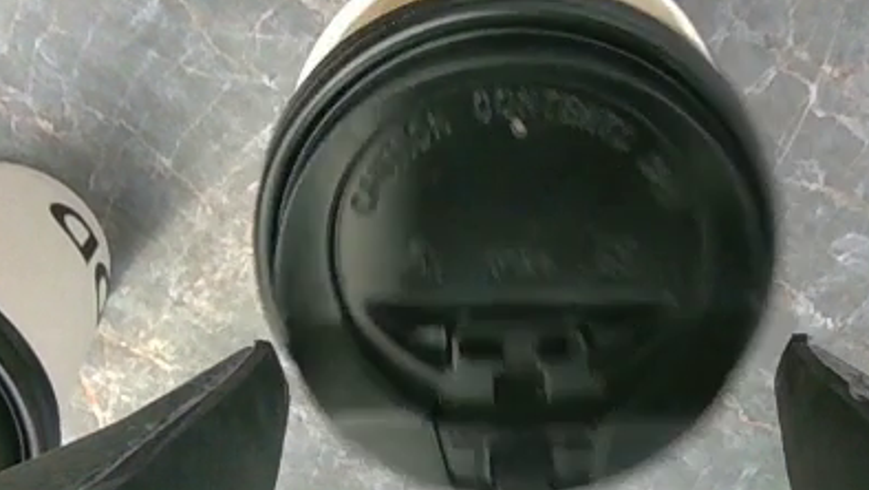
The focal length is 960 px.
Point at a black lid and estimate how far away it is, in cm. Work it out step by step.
Location: (515, 193)
Edge pixels: (256, 238), (773, 238)
Size in the image = 773 - 256 = 517 px
Physical size: about 8.1 cm
Depth = focal length * physical size / size in the image = 960 * 8.1 / 517 = 15.0 cm
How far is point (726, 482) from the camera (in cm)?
36.8
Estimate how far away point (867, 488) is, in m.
0.109
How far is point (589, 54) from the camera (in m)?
0.137
